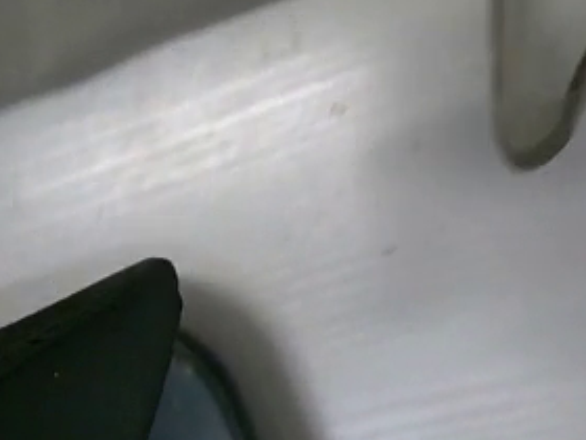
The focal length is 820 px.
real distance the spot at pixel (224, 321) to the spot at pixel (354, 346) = 40 millimeters
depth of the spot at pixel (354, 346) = 249 millimeters
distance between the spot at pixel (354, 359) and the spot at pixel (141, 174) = 84 millimeters
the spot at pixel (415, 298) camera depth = 240 millimeters
